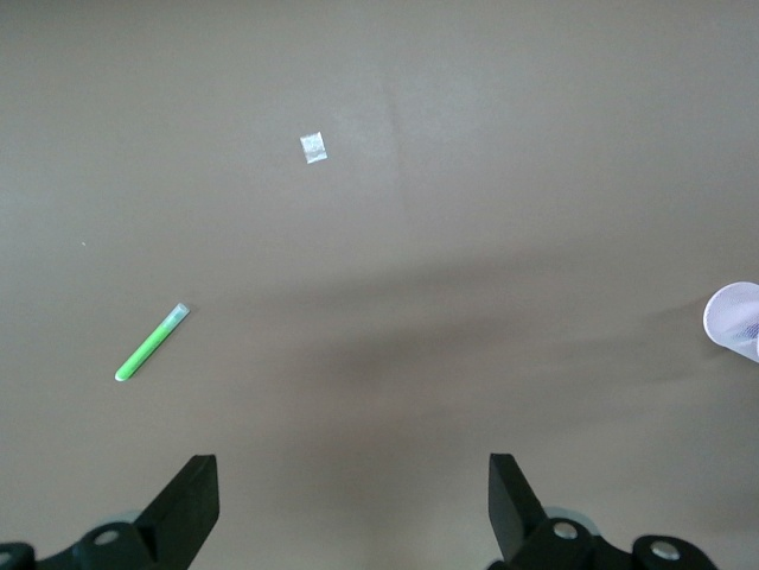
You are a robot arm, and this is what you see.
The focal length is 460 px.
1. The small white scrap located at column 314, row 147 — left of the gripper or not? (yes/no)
yes
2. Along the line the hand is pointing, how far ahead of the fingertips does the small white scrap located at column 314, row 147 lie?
around 0.374 metres
